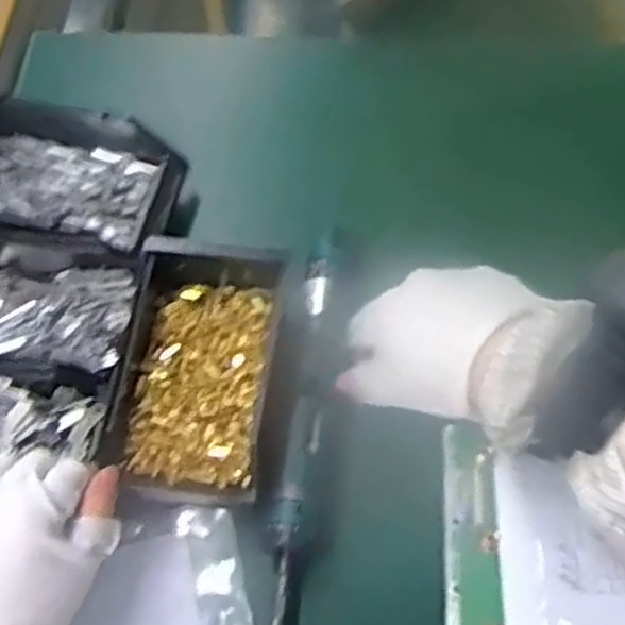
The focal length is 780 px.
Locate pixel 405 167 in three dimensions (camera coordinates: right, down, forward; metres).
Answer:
(0.121, -0.188, 1.003)

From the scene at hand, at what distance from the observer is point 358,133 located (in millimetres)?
999

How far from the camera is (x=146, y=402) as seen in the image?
0.539 m

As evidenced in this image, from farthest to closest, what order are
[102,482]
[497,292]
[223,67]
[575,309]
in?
1. [223,67]
2. [102,482]
3. [497,292]
4. [575,309]

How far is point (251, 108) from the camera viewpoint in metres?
0.953

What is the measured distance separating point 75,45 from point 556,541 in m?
0.679

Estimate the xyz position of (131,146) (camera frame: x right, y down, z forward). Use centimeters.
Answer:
(-14.9, -13.8, 64.5)

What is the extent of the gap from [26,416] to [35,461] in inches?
3.44

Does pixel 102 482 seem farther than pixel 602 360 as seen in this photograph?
Yes

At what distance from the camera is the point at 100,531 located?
45.4cm

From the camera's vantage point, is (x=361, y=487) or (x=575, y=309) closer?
(x=575, y=309)

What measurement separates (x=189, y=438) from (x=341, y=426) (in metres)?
0.102

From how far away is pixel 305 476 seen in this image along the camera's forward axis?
519 millimetres

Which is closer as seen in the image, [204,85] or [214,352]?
[214,352]

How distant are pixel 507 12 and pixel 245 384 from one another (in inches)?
58.04

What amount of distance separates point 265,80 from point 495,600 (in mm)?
727

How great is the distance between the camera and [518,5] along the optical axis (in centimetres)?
172.7

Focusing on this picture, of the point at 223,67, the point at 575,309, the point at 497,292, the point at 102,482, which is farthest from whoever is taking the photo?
the point at 223,67

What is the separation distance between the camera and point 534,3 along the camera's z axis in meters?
1.705

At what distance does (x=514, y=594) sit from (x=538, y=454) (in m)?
0.070

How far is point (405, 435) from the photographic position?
529 millimetres

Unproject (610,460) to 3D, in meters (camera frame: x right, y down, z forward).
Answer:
(0.130, 0.064, 0.338)

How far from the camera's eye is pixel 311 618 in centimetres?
50.9
